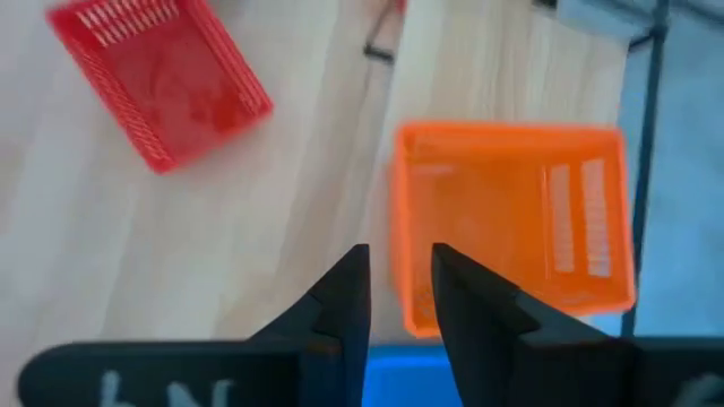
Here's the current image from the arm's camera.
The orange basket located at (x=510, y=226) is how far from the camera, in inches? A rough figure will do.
11 inches
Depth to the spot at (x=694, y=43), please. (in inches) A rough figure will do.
67 inches
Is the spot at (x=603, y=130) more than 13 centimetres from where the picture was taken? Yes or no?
yes
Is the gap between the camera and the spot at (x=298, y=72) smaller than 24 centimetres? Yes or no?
no
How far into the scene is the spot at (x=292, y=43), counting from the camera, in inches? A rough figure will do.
15 inches
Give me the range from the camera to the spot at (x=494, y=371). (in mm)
64 millimetres
